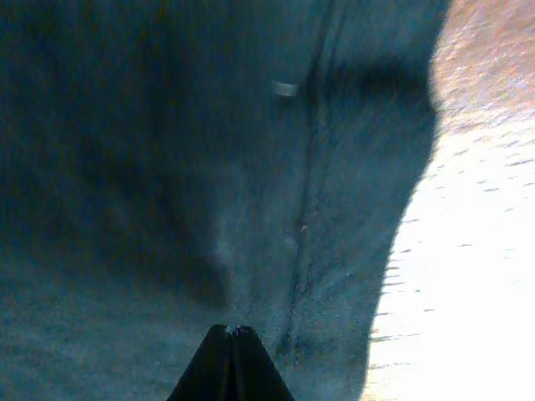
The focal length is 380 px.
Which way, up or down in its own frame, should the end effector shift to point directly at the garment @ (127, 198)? up
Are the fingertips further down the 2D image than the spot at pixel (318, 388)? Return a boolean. false
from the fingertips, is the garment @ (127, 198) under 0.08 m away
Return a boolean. true
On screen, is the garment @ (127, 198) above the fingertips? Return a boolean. true
